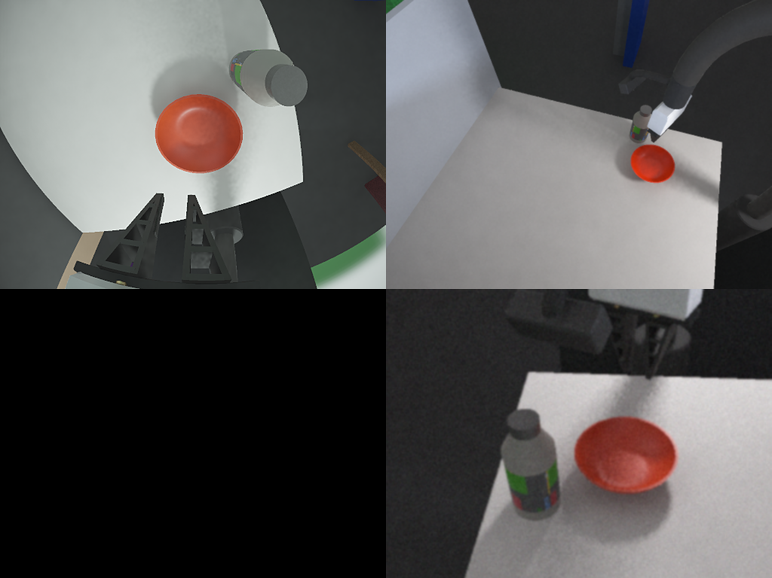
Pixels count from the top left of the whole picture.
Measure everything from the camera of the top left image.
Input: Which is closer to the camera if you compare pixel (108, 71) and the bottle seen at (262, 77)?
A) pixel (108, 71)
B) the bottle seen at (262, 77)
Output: B)
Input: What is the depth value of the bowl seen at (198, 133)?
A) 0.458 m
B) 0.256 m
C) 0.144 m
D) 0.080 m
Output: B)
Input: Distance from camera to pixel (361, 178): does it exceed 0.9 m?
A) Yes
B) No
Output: A)
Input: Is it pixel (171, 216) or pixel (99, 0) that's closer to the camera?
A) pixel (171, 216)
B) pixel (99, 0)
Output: B)
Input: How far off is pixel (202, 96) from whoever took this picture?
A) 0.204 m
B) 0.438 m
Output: A)
